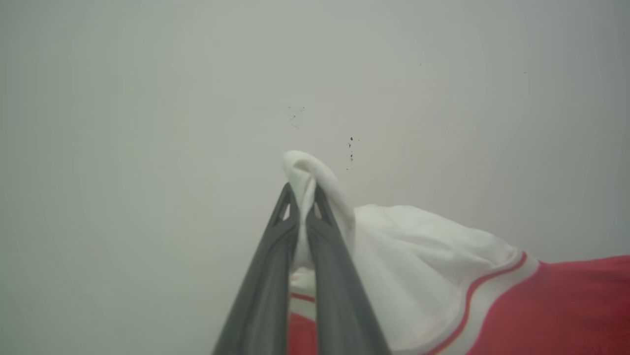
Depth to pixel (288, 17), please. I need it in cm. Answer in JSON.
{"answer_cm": 36.0}
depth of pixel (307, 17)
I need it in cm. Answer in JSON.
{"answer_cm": 36.4}
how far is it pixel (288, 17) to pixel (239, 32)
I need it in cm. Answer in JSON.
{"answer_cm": 7.8}
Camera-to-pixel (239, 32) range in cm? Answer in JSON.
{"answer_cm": 36.9}
